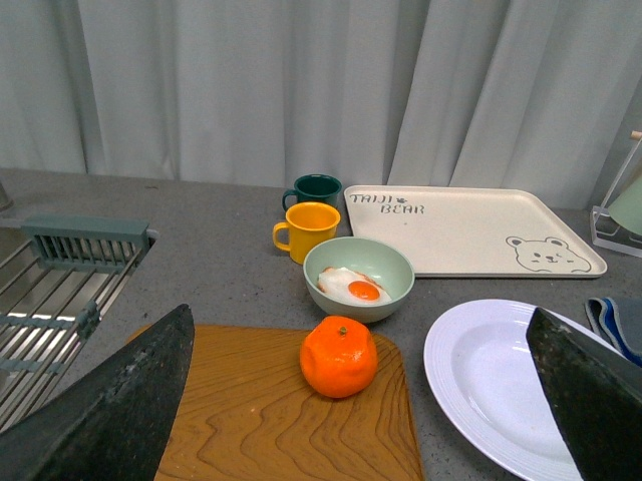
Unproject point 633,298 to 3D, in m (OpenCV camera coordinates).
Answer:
(0.438, 0.072, 0.555)

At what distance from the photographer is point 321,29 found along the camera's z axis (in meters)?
0.629

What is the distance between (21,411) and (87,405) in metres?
0.470

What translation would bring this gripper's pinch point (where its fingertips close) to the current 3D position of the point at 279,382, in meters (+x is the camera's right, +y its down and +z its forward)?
(-0.050, 0.115, 0.290)

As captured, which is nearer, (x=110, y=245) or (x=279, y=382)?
(x=279, y=382)

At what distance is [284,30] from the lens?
0.631 meters

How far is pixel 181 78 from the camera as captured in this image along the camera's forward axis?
0.680 m

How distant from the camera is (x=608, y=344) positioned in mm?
430

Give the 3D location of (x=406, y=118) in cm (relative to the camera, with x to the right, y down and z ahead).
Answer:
(14.8, -21.9, 68.4)

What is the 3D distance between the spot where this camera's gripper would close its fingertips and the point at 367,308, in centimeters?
33.3

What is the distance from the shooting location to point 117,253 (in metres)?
0.647

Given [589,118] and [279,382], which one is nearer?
[279,382]

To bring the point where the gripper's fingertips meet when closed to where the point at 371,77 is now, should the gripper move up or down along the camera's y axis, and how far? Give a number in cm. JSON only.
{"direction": "up", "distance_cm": 29.6}

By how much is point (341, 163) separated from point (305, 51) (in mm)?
201

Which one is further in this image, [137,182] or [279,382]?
[137,182]

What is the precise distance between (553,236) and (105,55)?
0.802m

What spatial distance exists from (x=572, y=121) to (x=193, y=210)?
2.200 ft

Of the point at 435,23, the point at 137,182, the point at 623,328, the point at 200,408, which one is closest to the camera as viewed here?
the point at 200,408

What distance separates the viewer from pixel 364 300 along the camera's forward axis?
18.80 inches

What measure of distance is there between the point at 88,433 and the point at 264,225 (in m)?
0.602

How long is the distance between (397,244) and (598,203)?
43.9cm

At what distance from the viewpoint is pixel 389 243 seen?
0.629 metres

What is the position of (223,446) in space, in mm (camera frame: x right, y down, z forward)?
(-82, 168, 335)

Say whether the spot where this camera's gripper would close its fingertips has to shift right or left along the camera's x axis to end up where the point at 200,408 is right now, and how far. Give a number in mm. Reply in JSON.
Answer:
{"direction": "left", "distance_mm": 120}

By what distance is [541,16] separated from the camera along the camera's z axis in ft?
1.948

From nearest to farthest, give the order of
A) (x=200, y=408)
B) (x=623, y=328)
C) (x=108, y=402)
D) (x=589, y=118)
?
1. (x=108, y=402)
2. (x=200, y=408)
3. (x=623, y=328)
4. (x=589, y=118)

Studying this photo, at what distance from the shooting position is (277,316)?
484 millimetres
